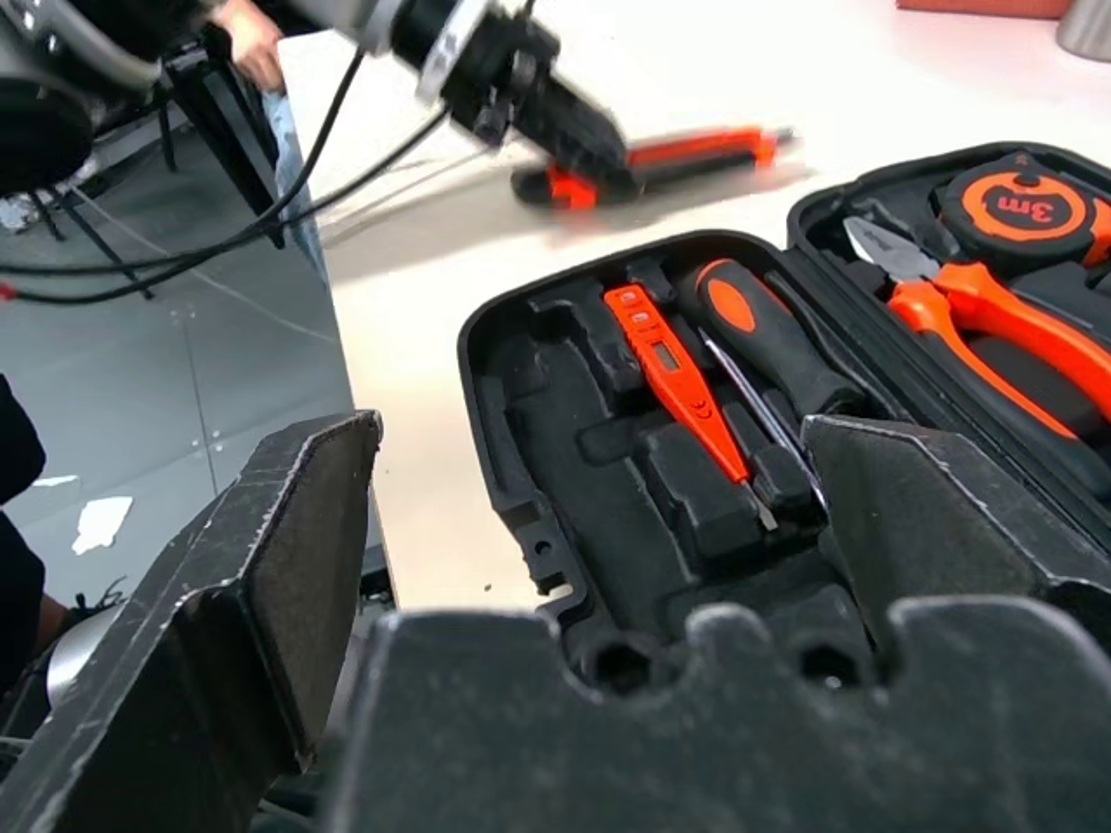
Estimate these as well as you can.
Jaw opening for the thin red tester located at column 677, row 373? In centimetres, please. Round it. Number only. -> 2
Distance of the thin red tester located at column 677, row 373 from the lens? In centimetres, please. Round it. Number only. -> 25
